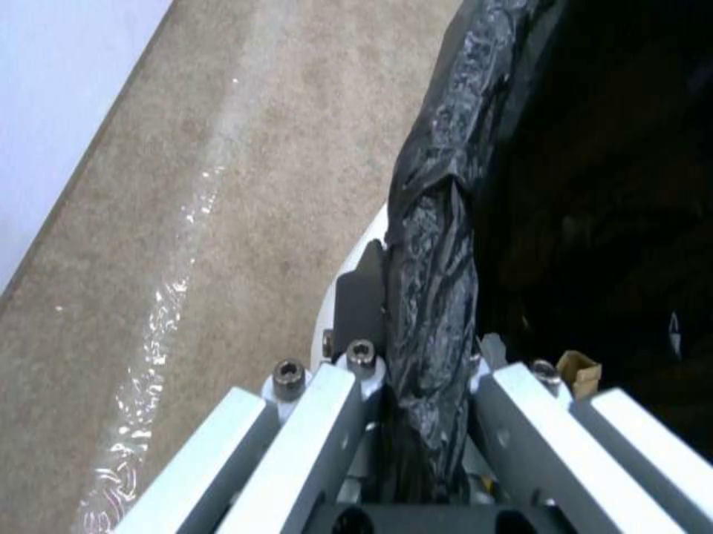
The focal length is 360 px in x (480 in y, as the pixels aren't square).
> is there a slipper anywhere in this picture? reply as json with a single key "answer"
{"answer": "no"}
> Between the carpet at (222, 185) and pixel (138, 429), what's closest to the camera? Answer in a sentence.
Pixel (138, 429) is closest.
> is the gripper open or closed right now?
partly open, with something between the fingers
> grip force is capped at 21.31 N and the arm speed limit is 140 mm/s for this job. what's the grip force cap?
21.31 N
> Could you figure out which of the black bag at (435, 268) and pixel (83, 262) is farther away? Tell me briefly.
Looks like pixel (83, 262).
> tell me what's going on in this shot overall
a gripper with pale-topped fingers is at the rim of a bin-like container lined with a black plastic bag, with the bunched edge of the bag between its fingers. the inside of the bag is mostly dark, with a small brown scrap near the fingers. around it is a brownish carpet with a strip of shiny clear plastic or tape on it, and a pale surface in the top left corner.
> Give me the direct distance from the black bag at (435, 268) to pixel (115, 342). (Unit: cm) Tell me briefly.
About 43.6 centimetres.
